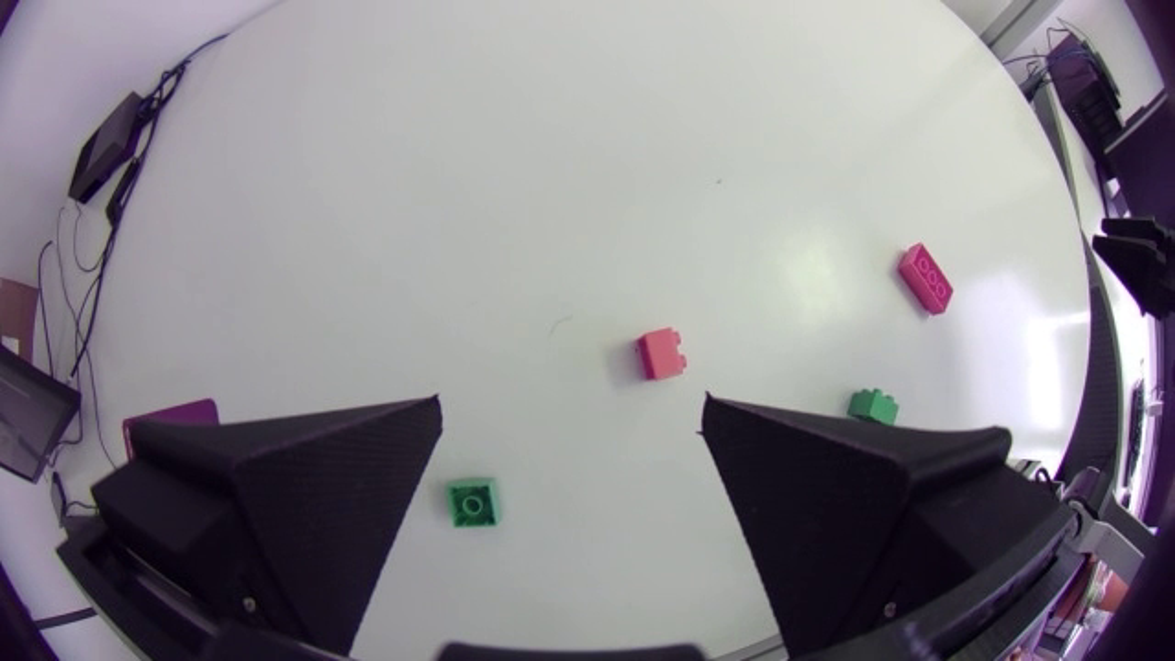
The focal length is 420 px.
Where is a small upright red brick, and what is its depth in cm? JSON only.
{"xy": [660, 353], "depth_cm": 26.3}
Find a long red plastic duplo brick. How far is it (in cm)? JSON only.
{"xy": [924, 278], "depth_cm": 27.6}
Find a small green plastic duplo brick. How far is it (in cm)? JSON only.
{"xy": [872, 404], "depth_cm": 24.7}
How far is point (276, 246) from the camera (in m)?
0.314
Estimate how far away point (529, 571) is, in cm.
26.1
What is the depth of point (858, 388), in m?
0.280
